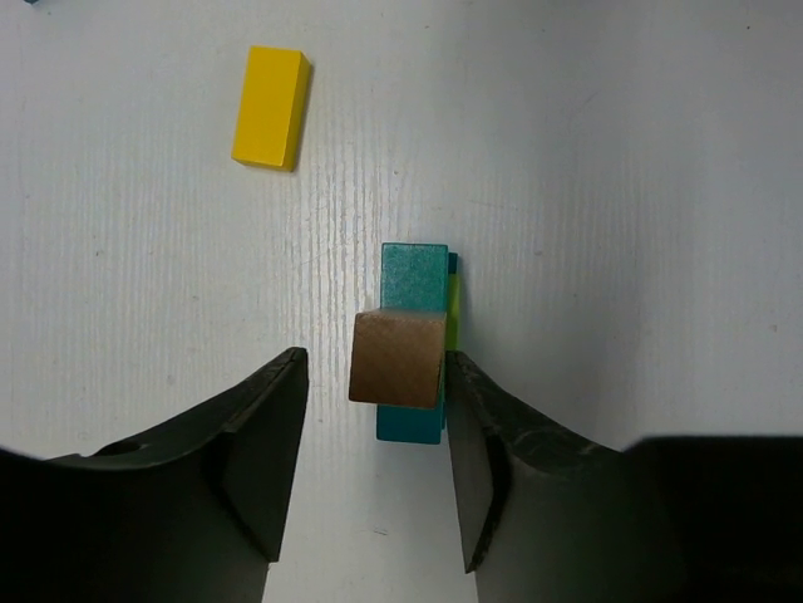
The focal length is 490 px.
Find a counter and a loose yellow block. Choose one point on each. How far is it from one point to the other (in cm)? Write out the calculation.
Counter: at (627, 189), depth ≈ 20.8 cm
Loose yellow block: at (271, 89), depth ≈ 21.3 cm
Gap across the image ≈ 15.9 cm
Depth gap = 21.3 - 20.8 = 0.5 cm
Total distance = √(gap across the image² + depth gap²) = √(15.9² + 0.5²) = 15.9 cm
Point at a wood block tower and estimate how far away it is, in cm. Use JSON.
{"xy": [409, 342], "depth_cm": 13.4}
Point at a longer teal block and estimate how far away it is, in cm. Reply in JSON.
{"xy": [413, 270], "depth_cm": 18.3}
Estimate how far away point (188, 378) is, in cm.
23.3
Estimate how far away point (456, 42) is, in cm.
21.4
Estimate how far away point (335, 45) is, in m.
0.220
